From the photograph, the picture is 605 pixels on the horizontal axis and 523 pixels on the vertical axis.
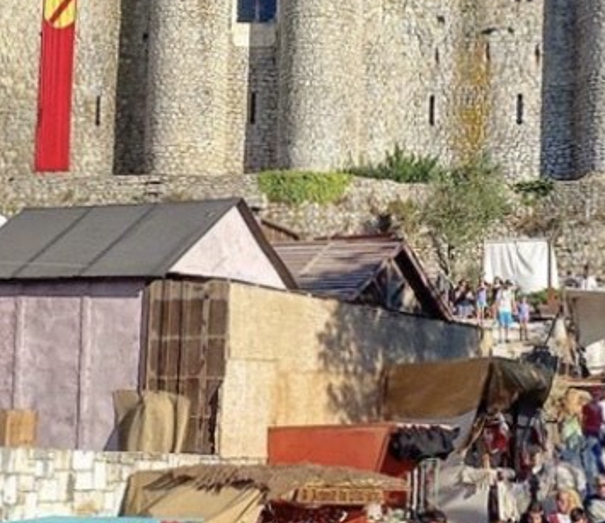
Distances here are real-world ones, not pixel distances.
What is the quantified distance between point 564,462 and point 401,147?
84.1 feet

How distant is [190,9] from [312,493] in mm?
30785

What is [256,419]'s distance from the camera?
65.4ft

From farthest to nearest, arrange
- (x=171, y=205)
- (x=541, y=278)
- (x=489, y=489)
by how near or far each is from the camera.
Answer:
(x=541, y=278)
(x=171, y=205)
(x=489, y=489)

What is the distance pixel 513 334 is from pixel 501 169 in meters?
12.2

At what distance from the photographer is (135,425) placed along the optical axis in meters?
19.0

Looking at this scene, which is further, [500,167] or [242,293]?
[500,167]

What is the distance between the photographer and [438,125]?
46.0m

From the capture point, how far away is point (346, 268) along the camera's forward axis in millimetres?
25702

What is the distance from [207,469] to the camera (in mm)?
15296

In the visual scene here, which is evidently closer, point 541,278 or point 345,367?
point 345,367

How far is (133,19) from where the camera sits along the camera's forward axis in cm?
4656

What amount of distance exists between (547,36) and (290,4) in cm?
649

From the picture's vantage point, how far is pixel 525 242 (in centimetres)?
4011

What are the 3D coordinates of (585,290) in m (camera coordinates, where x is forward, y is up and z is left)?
(34.66, -0.57, -5.47)

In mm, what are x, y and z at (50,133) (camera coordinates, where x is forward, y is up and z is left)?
(46443, 3336, 6581)

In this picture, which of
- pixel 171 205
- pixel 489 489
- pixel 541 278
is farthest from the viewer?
pixel 541 278

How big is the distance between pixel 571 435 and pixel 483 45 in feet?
80.9

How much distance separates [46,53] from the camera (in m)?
46.6

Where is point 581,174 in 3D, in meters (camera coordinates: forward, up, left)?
(43.31, 2.09, -6.73)

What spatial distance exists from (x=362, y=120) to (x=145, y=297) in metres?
26.1

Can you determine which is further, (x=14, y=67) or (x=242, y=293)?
(x=14, y=67)

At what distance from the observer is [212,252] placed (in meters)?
21.6
